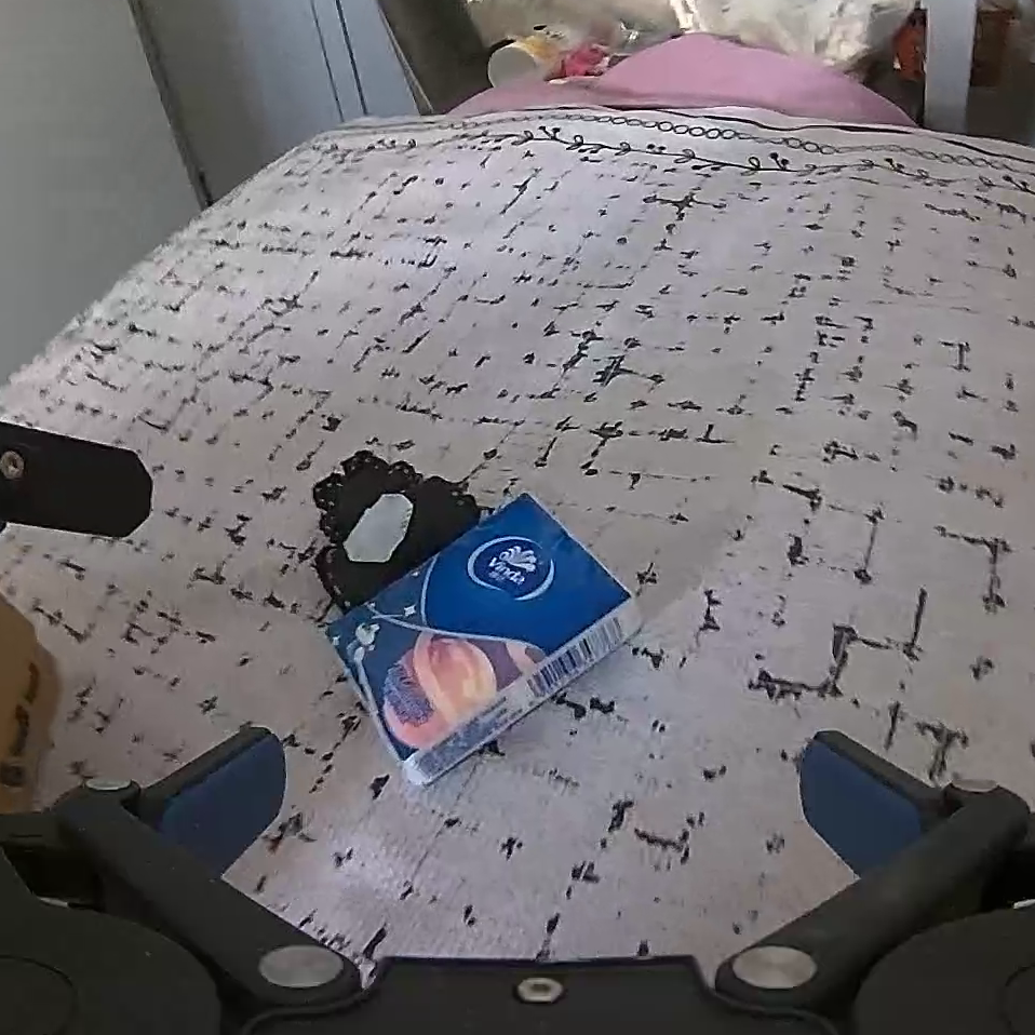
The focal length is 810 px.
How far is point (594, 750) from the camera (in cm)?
20.3
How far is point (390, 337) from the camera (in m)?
0.37
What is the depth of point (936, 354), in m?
0.28
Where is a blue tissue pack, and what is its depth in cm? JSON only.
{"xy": [513, 610], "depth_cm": 20.5}
